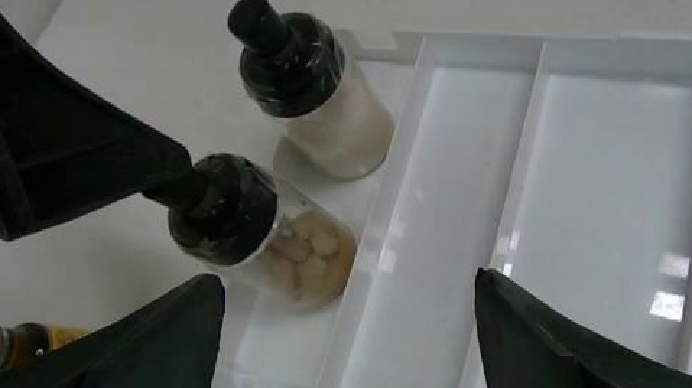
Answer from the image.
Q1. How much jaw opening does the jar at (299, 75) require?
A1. Around 5.4 cm.

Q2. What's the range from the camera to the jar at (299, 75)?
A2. Around 30.6 cm.

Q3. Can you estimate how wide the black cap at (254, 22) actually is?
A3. Around 3.1 cm.

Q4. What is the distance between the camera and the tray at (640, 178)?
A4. Around 33.3 cm.

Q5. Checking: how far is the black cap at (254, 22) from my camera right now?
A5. Around 28.5 cm.

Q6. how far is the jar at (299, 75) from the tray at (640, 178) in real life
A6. Around 20.5 cm.

